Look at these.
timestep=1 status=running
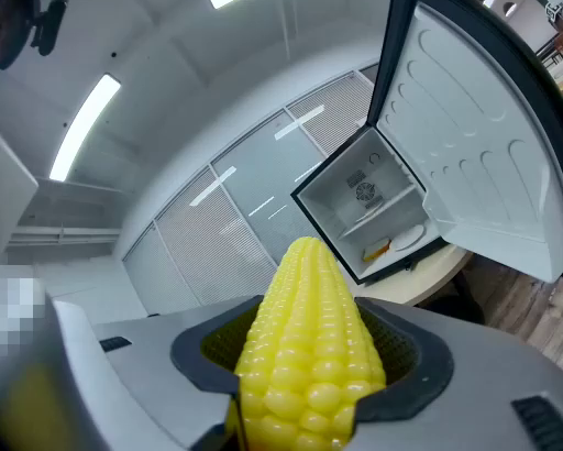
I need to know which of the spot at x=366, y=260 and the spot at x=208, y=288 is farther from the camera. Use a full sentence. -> Of the spot at x=366, y=260 and the spot at x=208, y=288, the more remote from the camera is the spot at x=208, y=288.
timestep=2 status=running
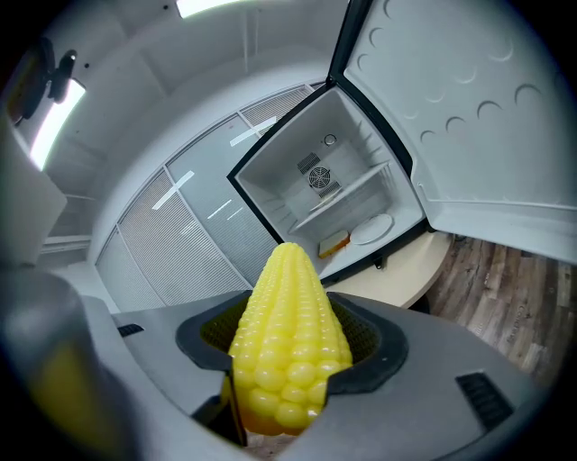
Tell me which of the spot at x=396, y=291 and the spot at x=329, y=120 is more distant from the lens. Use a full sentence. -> Of the spot at x=396, y=291 and the spot at x=329, y=120, the more distant from the viewpoint is the spot at x=329, y=120.
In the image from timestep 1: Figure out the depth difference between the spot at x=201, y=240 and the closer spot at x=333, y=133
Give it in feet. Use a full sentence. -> The additional distance from the camera to the spot at x=201, y=240, beyond the spot at x=333, y=133, is 1.1 feet.
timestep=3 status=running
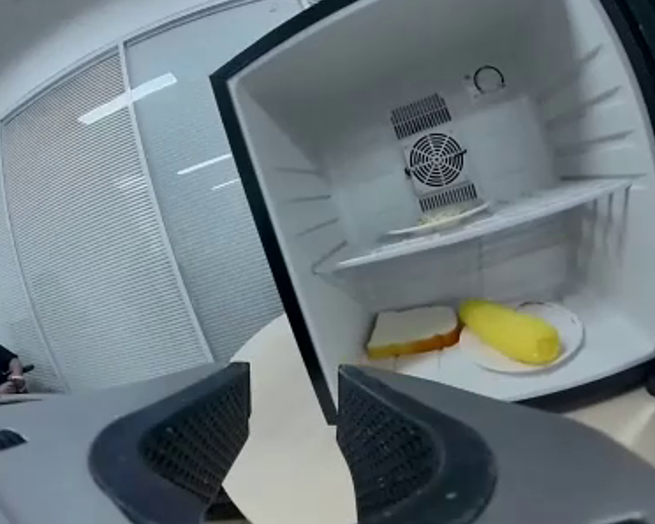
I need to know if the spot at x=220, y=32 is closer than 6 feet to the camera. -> Yes
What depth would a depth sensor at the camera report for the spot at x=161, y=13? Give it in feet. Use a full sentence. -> In camera coordinates, the spot at x=161, y=13 has a depth of 3.2 feet.
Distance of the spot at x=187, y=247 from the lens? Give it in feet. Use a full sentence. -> The distance from the camera to the spot at x=187, y=247 comes out to 4.0 feet.
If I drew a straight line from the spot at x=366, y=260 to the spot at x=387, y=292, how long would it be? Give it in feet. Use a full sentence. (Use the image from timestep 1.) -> The distance of the spot at x=366, y=260 from the spot at x=387, y=292 is about 0.7 feet.
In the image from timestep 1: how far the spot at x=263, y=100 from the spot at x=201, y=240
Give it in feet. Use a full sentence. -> The real-world distance between the spot at x=263, y=100 and the spot at x=201, y=240 is approximately 6.1 feet.
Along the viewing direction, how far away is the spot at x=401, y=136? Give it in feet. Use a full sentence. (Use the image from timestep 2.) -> The spot at x=401, y=136 appears at a camera distance of 0.6 feet.
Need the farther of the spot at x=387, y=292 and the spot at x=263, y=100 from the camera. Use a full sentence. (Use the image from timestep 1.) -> Of the spot at x=387, y=292 and the spot at x=263, y=100, the more remote from the camera is the spot at x=263, y=100.
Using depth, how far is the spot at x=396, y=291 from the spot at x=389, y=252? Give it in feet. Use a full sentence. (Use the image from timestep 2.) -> The distance from the spot at x=396, y=291 to the spot at x=389, y=252 is 0.5 feet.
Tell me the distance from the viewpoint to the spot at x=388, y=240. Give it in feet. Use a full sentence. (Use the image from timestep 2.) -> Looking through the camera, the spot at x=388, y=240 is about 1.1 feet away.
